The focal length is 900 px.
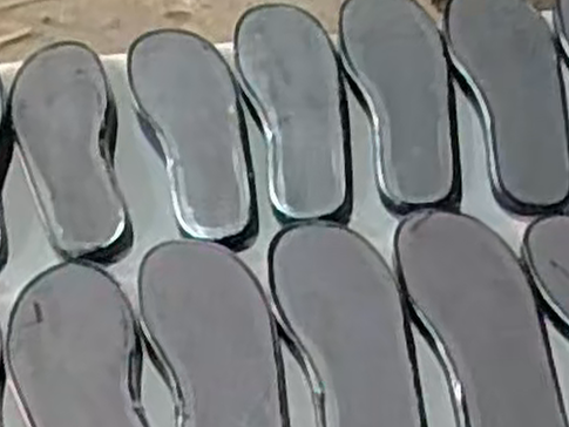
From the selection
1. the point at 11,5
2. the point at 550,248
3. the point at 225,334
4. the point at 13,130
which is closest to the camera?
the point at 225,334

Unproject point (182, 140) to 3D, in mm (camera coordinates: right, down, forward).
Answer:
(-92, -66, 800)

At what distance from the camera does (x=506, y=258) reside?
2.453 ft

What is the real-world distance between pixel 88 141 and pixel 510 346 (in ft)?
1.339

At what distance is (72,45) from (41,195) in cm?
18.2

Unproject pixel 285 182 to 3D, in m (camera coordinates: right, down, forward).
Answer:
(0.001, -0.028, 0.802)

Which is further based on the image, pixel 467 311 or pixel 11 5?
pixel 11 5

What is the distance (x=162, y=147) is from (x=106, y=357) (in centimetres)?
22.1

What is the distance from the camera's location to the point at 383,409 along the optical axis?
0.636 metres

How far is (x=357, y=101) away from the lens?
848 millimetres

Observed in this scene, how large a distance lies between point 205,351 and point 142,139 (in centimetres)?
23.7

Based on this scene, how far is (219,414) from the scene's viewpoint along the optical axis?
0.633 meters

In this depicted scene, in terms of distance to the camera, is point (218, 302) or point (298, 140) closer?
point (218, 302)

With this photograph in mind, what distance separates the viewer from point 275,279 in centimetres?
72.6

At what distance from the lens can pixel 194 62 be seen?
838mm

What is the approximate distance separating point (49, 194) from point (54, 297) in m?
0.120

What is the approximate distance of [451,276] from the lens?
0.735 meters

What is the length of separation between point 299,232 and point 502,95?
24.1 centimetres

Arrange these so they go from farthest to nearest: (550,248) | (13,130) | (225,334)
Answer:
(13,130)
(550,248)
(225,334)

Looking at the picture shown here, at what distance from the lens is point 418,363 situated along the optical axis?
2.273 feet

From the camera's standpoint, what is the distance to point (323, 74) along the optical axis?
2.777 ft

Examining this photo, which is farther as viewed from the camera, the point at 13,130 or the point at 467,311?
the point at 13,130

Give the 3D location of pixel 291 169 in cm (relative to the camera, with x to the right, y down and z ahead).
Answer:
(0.6, -4.0, 80.7)
